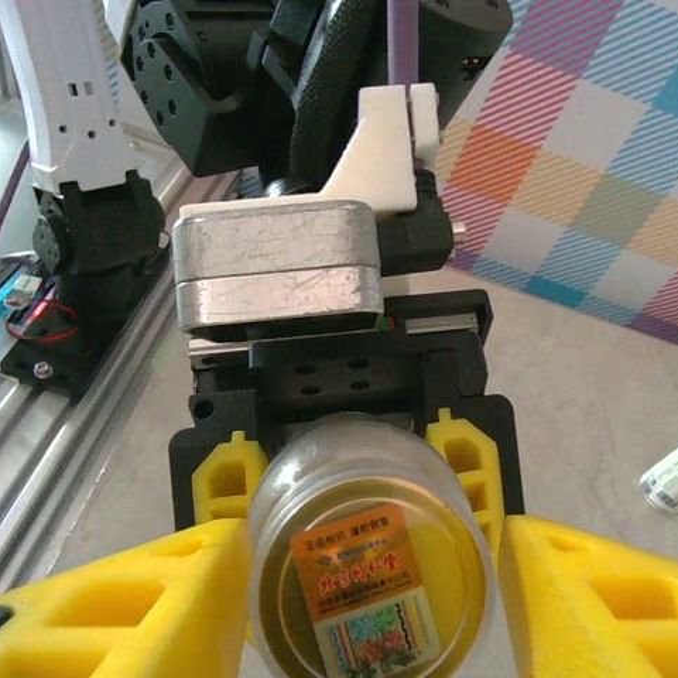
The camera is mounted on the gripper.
[INFO] depth of the orange label seen at (358, 558) (cm): 8.8
